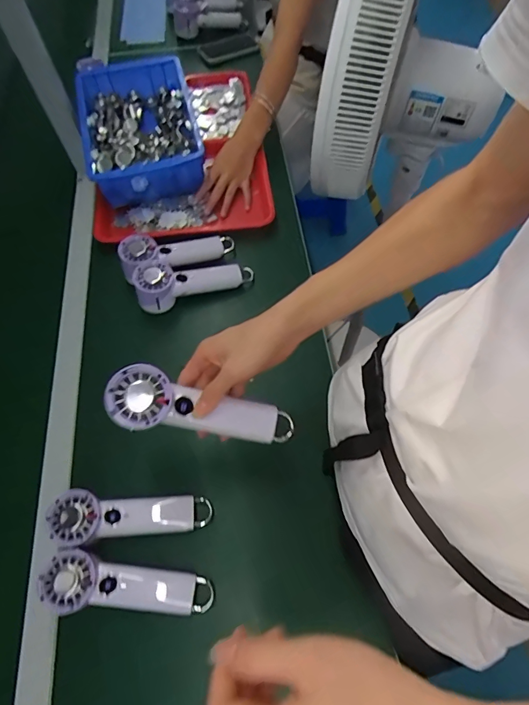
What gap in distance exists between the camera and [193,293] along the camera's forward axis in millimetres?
699

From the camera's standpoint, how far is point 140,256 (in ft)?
2.220

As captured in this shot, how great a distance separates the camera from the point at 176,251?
0.715 meters

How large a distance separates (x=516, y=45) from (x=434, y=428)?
24.5 centimetres

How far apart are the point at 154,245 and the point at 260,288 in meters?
0.254

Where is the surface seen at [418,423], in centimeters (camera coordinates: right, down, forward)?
(11.1, 5.2, 30.0)

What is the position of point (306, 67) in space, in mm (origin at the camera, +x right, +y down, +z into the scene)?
(119, -815, 1181)

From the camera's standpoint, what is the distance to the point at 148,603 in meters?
0.482

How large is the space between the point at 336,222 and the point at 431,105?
4.040ft

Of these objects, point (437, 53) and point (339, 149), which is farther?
point (437, 53)

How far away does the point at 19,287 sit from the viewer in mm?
1441

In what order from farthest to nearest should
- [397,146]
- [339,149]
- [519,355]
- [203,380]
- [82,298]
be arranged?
1. [82,298]
2. [397,146]
3. [339,149]
4. [203,380]
5. [519,355]

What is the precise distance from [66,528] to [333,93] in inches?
23.76

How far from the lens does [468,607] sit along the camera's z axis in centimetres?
33.3

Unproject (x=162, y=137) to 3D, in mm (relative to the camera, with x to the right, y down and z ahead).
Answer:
(-199, -419, 804)

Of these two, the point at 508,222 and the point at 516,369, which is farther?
the point at 508,222

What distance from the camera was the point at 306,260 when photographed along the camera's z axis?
3.096 feet

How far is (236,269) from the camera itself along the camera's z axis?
28.13 inches

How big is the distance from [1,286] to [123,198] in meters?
0.878

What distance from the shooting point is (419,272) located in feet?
1.338

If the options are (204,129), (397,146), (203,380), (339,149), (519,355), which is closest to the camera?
(519,355)

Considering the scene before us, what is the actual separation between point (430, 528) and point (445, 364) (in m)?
0.138

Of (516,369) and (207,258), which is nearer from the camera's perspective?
(516,369)
